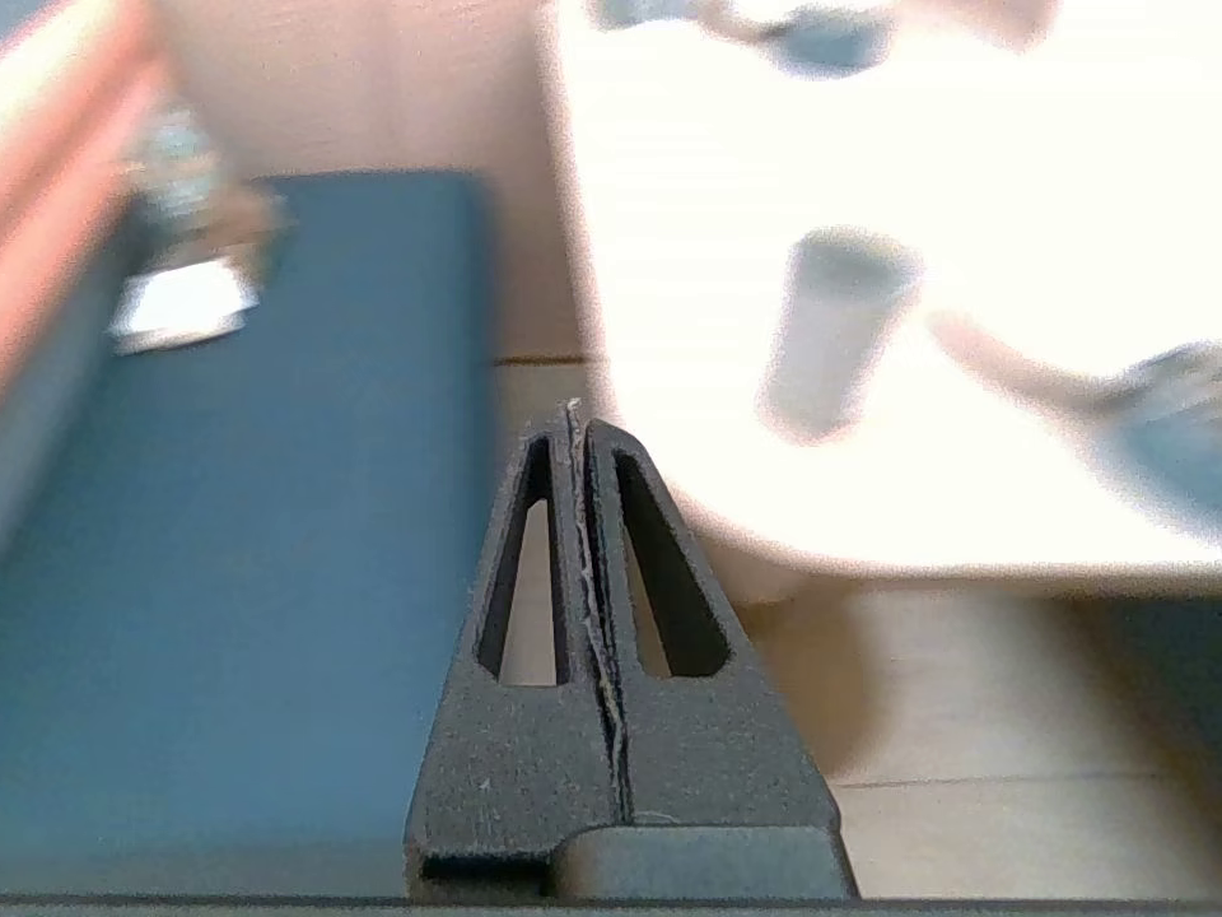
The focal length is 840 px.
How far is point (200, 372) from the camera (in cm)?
108.9
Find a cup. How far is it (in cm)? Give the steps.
Pixel: (853, 269)
Opposite edges: (777, 419), (872, 233)
Span in pixels = sqrt((872 - 777)^2 + (419 - 233)^2) = 209 px
Real span ≈ 12.8 cm
Distance from the camera = focal length * real span / span in pixels = 840 * 12.8 / 209 = 51.4 cm
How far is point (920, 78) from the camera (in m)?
1.01
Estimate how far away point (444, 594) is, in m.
0.80
